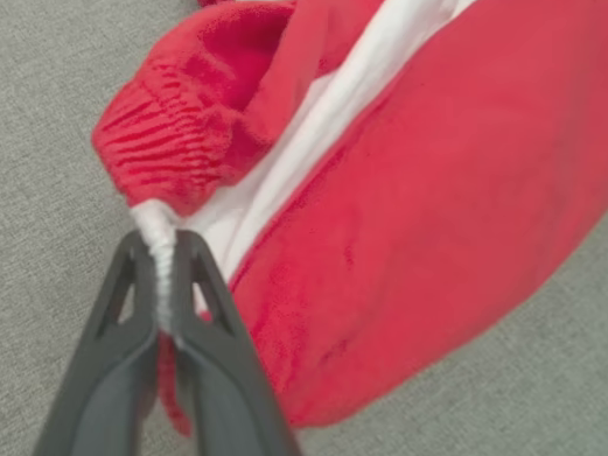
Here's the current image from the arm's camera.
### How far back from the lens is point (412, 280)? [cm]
~15.8 cm.

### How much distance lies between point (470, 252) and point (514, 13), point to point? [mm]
~97 mm.

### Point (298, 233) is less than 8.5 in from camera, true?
Yes.

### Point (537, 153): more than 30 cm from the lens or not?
No.

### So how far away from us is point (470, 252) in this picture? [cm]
~17.0 cm.

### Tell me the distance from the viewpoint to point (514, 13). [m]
~0.215 m.

